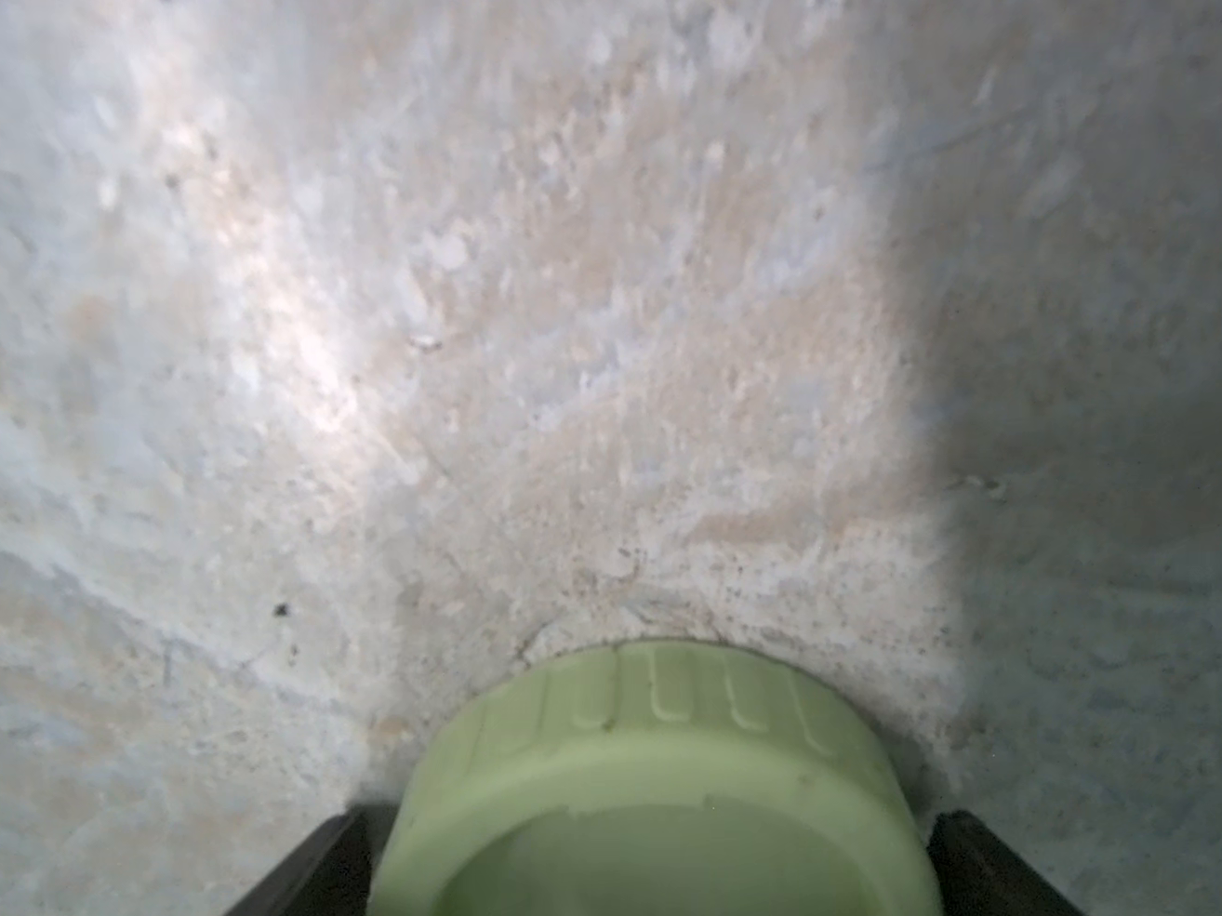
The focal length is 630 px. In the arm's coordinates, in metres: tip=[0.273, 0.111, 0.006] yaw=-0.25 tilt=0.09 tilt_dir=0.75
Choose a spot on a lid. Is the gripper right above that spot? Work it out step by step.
Lid: at (654, 880)
Spot straight below the gripper: (641, 849)
Gap right in the image: about 0.001 m
Gap up in the image: about 0.003 m
Image right, in the arm's axes = (cos(yaw), sin(yaw)) = (cos(-0.25), sin(-0.25)) = (0.969, -0.247)
Image up, in the arm's axes = (-sin(yaw), cos(yaw)) = (0.247, 0.969)
Move = gap right * image right + gap up * image up = 0.001 * (0.969, -0.247) + 0.003 * (0.247, 0.969) = (0.002, 0.003) m
Target = tip + move = (0.273, 0.111) + (0.002, 0.003) = (0.275, 0.114) m
Distance to move = sqrt(0.002^2 + 0.003^2) = 0.004 m
Lined up (within 0.02 m)? 0.004 < 0.02, so yes
